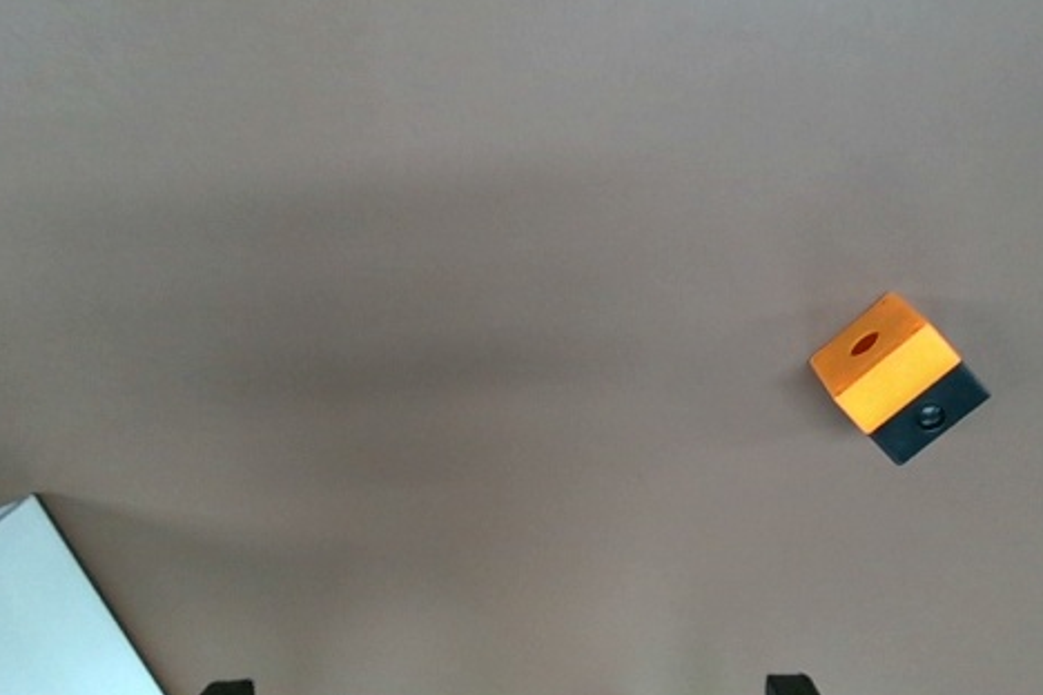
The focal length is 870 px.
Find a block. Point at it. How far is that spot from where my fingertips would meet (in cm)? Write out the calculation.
Where the fingertips would meet: pixel (512, 689), depth ≈ 16.4 cm
Block: pixel (892, 373), depth ≈ 51.7 cm
Forward = object depth − fingertip depth = 51.7 − 16.4 = 35.3 cm
Right of the fingertips ≈ 20.5 cm
Down from the fingertips ≈ -6.1 cm
Straight-line distance = √(forward² + right² + down²) = √(35.3² + 20.5² + (-6.1)²) = 41.3 cm
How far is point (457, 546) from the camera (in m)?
0.655
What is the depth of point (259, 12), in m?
0.525
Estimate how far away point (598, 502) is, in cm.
63.6
